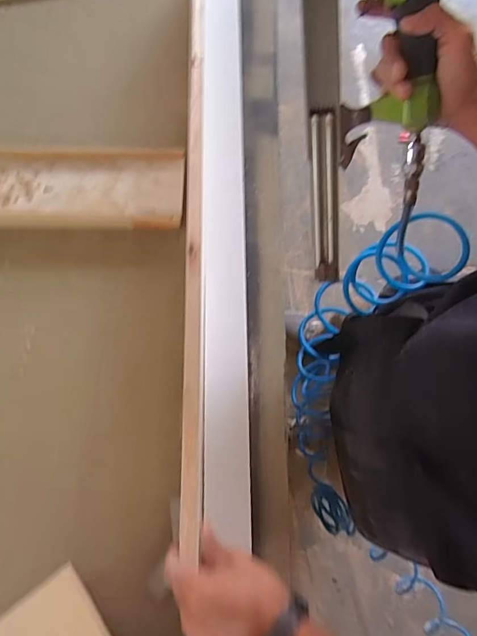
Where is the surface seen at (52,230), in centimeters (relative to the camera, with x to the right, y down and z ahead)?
(-26.2, -12.4, 60.5)

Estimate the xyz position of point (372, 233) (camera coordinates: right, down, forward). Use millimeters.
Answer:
(459, -290, 1501)

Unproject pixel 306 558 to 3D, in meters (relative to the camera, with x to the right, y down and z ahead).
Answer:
(0.185, 0.657, 1.261)

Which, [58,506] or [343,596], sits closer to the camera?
[58,506]

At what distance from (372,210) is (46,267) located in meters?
1.194

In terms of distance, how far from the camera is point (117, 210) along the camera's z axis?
606 millimetres

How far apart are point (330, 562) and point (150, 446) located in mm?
929

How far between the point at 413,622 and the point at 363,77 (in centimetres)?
179.6

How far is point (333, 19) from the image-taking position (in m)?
0.468

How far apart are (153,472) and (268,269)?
307 millimetres

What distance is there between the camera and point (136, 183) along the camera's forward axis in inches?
24.48

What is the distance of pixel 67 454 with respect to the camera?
0.557 metres

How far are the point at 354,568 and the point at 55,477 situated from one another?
1019 millimetres

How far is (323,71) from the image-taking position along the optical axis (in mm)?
513

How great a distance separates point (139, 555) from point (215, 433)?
161 mm

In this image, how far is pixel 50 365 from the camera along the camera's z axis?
57.7cm

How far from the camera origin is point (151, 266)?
610mm

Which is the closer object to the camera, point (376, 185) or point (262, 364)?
point (262, 364)

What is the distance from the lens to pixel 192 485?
0.457 m

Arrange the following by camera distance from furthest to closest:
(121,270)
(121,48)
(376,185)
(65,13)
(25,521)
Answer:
(376,185) > (121,48) > (65,13) > (121,270) > (25,521)

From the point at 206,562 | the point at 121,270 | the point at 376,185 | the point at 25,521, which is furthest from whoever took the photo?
the point at 376,185

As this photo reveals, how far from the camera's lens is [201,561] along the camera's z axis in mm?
434
